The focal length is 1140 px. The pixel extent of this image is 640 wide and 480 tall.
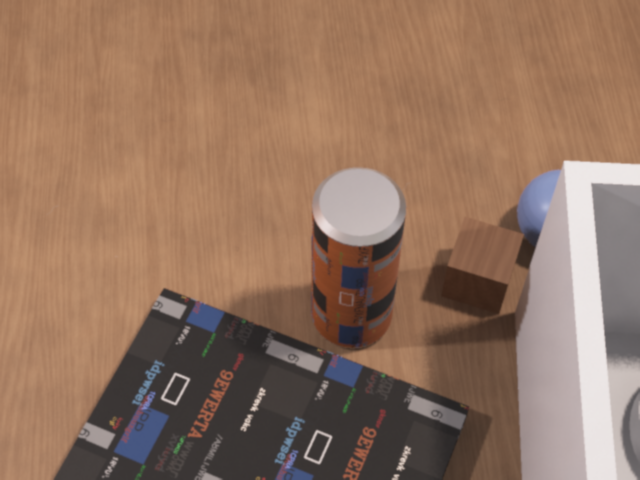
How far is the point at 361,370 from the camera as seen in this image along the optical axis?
2.338 feet

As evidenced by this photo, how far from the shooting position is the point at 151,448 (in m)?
0.684

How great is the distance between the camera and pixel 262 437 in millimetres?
689

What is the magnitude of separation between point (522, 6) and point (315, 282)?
0.335m

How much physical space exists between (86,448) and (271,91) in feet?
1.008

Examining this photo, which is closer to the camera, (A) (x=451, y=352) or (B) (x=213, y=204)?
(A) (x=451, y=352)

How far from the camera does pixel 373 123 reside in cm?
83.6

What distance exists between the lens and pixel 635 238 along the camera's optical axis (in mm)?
646

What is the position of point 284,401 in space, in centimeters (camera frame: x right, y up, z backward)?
(-2.2, -9.9, -70.1)

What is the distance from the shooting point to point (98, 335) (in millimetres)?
742

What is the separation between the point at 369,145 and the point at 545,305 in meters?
0.229

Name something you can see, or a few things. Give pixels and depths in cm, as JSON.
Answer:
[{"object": "can", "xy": [355, 255], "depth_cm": 63.6}]

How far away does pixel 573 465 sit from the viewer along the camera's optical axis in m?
0.547

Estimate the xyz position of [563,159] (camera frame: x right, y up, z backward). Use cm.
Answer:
(17.5, 5.8, -82.1)

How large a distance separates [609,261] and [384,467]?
18.0 cm

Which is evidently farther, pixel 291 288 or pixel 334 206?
pixel 291 288

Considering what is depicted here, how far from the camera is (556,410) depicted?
1.956 feet

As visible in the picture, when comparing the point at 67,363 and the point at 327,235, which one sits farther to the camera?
the point at 67,363
